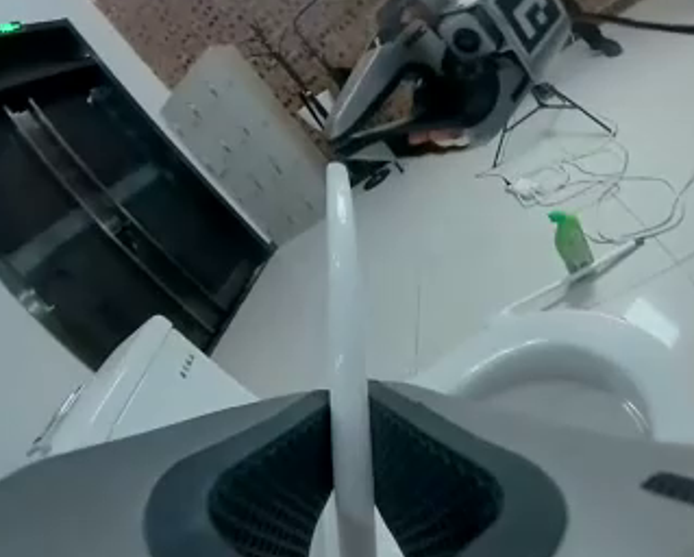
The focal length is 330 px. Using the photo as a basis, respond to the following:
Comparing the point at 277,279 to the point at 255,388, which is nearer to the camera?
the point at 255,388

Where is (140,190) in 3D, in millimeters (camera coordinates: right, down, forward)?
(-1807, -722, 2510)

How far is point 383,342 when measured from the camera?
126.6cm

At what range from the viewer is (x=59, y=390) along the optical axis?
1509 mm

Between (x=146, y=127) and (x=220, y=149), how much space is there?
75.6 centimetres

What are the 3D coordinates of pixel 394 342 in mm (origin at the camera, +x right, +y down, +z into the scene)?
(177, 241, 1226)

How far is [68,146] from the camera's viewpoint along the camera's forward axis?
2.015m

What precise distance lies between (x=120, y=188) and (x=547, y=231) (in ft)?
9.705

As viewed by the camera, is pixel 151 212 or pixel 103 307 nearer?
pixel 103 307

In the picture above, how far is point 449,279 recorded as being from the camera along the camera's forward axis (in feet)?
4.118

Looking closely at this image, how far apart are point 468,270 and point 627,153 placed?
0.762 m

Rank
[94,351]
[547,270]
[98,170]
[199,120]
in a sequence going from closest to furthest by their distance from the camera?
[547,270]
[94,351]
[98,170]
[199,120]

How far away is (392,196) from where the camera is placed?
231.8 cm

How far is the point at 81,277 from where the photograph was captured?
6.260ft

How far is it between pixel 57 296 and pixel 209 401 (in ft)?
7.067

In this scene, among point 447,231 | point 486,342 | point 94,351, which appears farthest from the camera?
point 94,351

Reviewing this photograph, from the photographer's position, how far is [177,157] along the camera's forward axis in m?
2.755

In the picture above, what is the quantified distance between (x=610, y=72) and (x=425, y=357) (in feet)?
6.168

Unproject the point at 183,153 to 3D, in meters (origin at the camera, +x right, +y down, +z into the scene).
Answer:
(-1.575, -1.165, 2.799)

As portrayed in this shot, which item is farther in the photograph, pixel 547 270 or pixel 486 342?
pixel 547 270

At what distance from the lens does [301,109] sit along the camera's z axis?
2556 millimetres

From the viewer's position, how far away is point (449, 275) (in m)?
1.271

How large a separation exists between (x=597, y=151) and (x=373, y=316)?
117.3cm
